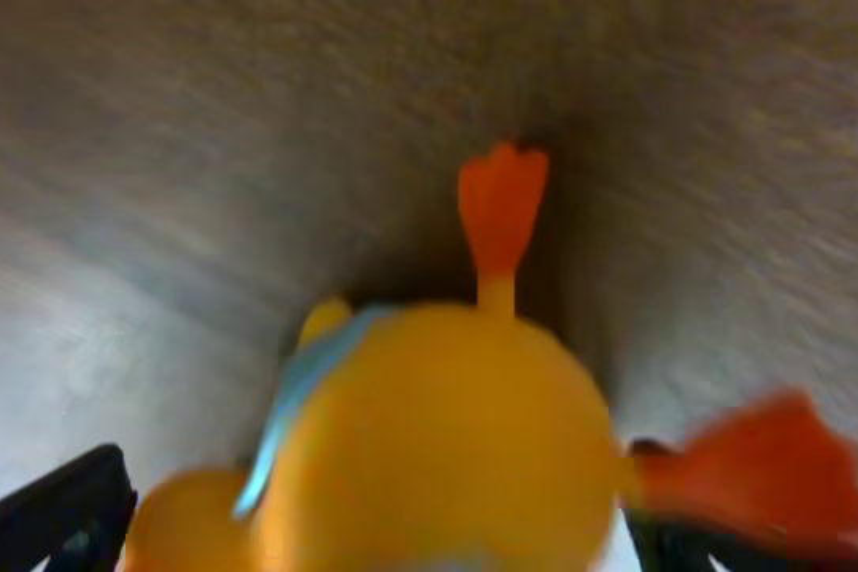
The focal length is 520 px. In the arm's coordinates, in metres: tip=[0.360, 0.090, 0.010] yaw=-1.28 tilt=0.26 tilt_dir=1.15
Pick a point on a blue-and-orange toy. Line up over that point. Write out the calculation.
Blue-and-orange toy: pixel (445, 463)
Going straight down, the gripper lands at: (399, 413)
Offset right in the image ≈ 0.013 m
Offset up in the image ≈ 0.018 m (as if seen from straight overhead; perspective puts the point's pixel below the landing spot)
Image right, in the arm's axes = (cos(yaw), sin(yaw)) = (cos(-1.28), sin(-1.28)) = (0.287, -0.958)
Image up, in the arm's axes = (-sin(yaw), cos(yaw)) = (0.958, 0.287)
Move = offset right * image right + offset up * image up = 0.013 * (0.287, -0.958) + 0.018 * (0.958, 0.287) = (0.021, -0.007) m
New position = tip + move = (0.360, 0.090) + (0.021, -0.007) = (0.381, 0.083) m
Distance to move = sqrt(0.021^2 + (-0.007)^2) = 0.022 m
Lined up to begin with (within 0.02 m)? 0.022 >= 0.02, so no
